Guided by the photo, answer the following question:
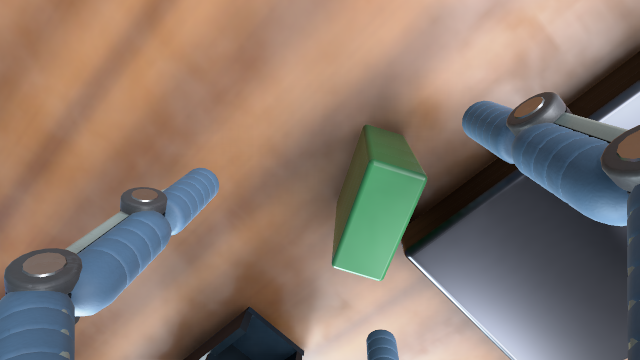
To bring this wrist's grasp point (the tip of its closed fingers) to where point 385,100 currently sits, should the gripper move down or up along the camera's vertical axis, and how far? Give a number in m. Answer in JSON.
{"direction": "up", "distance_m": 0.060}

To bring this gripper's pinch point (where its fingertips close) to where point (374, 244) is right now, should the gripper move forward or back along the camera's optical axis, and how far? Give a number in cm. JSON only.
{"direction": "back", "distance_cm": 3.3}

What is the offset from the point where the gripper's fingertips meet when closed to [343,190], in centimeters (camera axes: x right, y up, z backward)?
(-0.3, 1.5, -1.0)

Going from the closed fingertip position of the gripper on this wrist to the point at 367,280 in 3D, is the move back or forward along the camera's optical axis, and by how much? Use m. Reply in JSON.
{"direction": "forward", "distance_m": 0.045}

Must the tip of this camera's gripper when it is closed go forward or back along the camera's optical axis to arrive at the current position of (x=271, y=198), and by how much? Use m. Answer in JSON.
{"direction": "forward", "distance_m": 0.030}

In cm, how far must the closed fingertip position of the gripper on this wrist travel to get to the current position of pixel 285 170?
4.9

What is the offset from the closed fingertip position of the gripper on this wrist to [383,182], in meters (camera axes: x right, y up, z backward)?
(0.008, 0.020, 0.042)

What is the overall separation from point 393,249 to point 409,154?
3.9cm

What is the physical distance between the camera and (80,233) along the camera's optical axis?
21.5 cm

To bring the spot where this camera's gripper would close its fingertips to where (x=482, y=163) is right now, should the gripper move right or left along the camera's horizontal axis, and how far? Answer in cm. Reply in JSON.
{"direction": "right", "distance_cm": 6.9}

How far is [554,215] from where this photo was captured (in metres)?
0.159

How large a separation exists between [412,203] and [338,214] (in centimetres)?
4.8

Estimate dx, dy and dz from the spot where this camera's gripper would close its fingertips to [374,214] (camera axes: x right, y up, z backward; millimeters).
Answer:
(5, 8, 38)

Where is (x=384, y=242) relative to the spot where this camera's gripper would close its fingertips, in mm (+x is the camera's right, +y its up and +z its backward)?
(10, -3, 34)

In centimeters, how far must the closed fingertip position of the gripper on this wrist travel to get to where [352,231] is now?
3.4

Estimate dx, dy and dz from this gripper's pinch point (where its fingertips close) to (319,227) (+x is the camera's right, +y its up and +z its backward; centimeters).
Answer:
(-1.5, -0.7, -3.5)

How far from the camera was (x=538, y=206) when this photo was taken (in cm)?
15.8

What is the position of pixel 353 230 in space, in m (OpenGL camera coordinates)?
(0.013, -0.019, -0.131)

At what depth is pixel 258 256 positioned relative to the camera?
0.210 m

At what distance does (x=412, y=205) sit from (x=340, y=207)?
0.155 feet
